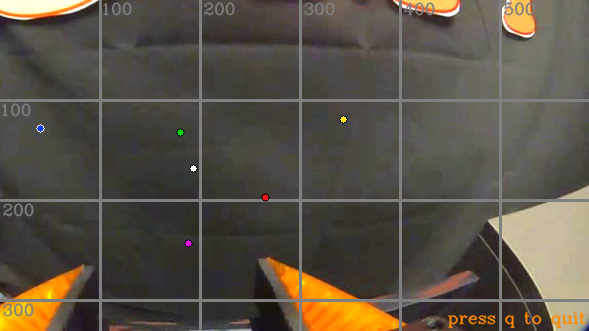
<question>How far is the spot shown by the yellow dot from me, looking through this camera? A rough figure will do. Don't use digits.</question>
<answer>Fifty-four centimetres</answer>
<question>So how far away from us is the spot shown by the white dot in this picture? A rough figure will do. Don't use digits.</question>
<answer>Fifty-three centimetres</answer>
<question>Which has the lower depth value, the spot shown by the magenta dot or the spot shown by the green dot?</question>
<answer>The spot shown by the green dot</answer>
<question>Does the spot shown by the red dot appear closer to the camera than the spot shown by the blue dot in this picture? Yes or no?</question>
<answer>No</answer>
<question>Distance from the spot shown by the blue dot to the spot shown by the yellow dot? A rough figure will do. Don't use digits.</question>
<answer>Fifty-one centimetres</answer>
